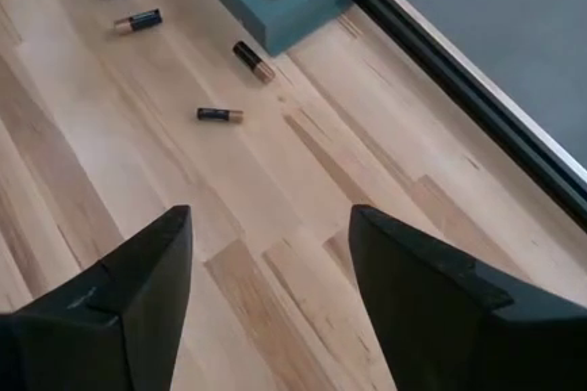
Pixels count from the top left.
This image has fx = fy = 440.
axial distance tip to the grey-blue block located at (279, 19) - 13.0 inches
Vertical direction from the tool axis to the grey-blue block located at (279, 19) in wrist view - Up
L/R offset from the fingertips to the grey-blue block located at (279, 19) - 1.2 inches to the right
